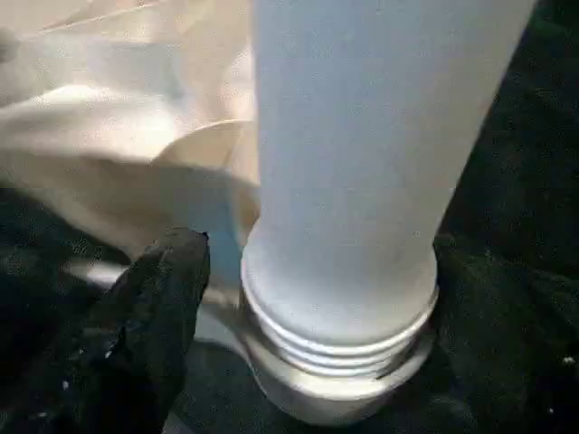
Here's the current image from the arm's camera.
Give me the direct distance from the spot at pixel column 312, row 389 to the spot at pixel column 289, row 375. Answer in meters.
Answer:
I get 0.006 m.
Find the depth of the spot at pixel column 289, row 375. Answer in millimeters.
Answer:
85 mm.
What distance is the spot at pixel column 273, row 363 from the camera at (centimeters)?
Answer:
Close to 8.6 cm.
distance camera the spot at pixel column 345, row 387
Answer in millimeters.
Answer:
About 85 mm from the camera.
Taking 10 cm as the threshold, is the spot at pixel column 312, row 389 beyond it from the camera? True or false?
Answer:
false
